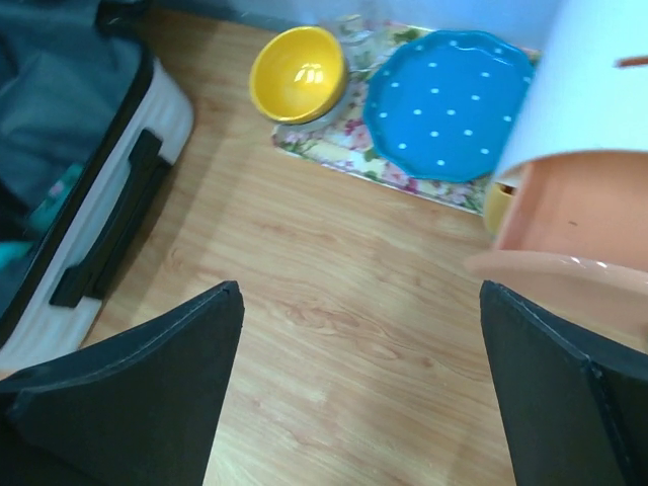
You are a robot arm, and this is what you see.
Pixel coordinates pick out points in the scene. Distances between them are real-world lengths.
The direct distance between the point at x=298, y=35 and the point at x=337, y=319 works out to 318mm.
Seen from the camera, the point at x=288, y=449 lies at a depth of 437mm.
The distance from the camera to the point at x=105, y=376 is 76mm.
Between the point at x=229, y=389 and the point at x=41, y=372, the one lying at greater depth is the point at x=229, y=389.
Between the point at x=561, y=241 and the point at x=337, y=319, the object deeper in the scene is the point at x=337, y=319.
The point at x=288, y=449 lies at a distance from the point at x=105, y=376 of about 405mm.
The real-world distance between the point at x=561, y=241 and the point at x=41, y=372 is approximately 263mm.
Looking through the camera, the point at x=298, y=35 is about 490mm away.
